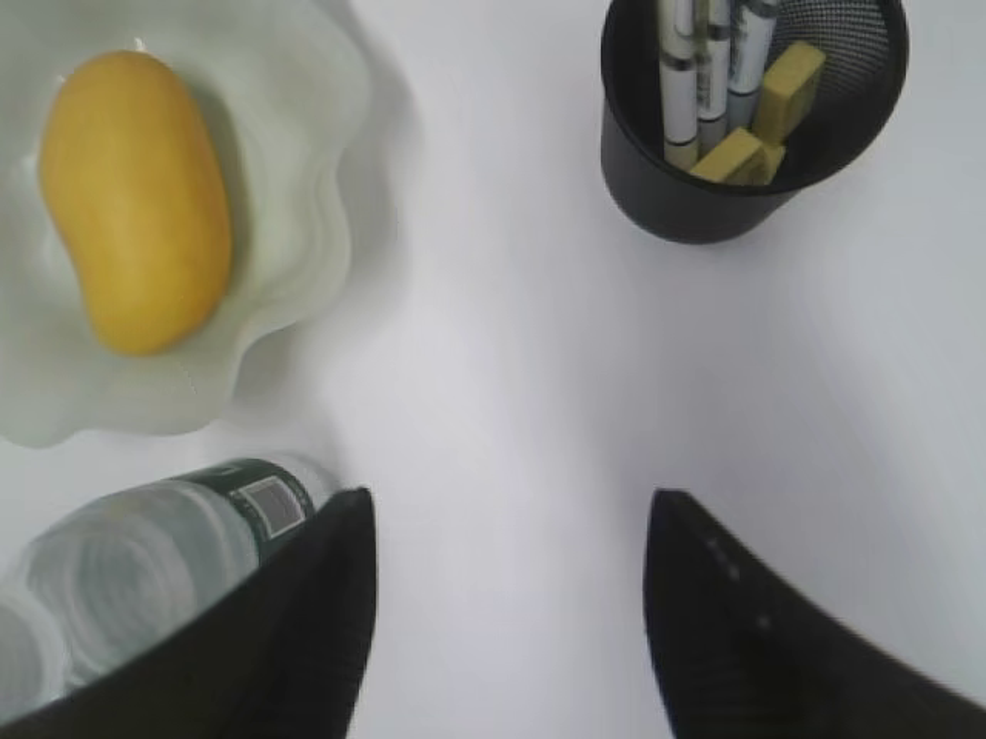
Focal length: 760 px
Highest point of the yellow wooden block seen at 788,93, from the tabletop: 84 mm
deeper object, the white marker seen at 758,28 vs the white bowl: the white bowl
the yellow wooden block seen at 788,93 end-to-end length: 33 mm
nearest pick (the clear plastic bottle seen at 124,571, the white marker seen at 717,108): the clear plastic bottle
